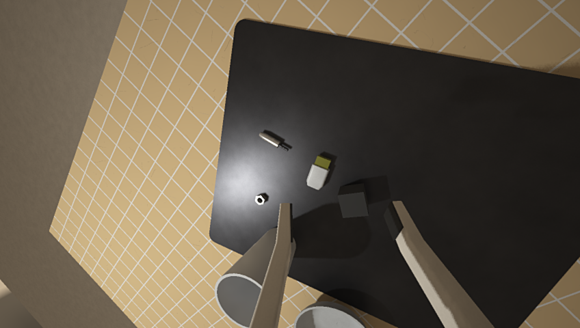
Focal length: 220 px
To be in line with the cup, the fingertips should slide 0.09 metres to the left.
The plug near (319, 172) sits 0.26 metres from the camera.
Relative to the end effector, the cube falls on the right.
